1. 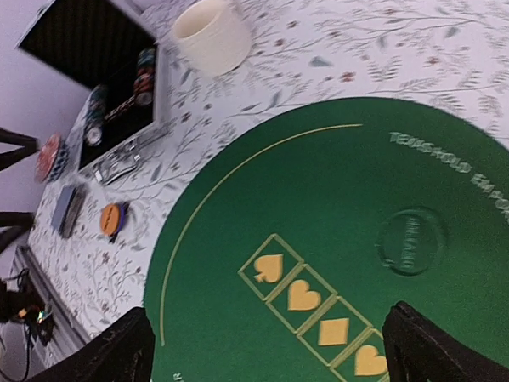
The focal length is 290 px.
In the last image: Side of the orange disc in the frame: left.
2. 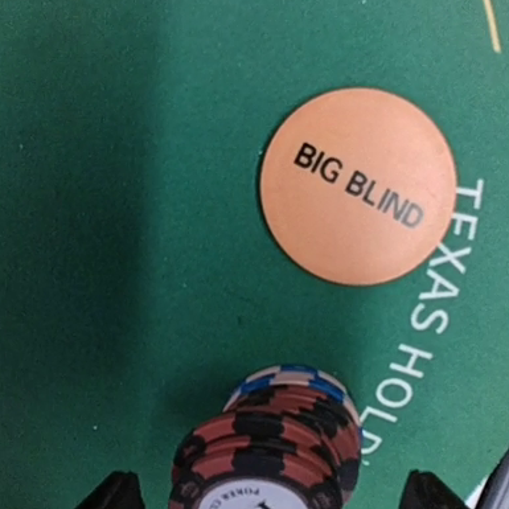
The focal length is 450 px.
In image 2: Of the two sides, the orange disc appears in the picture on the right.
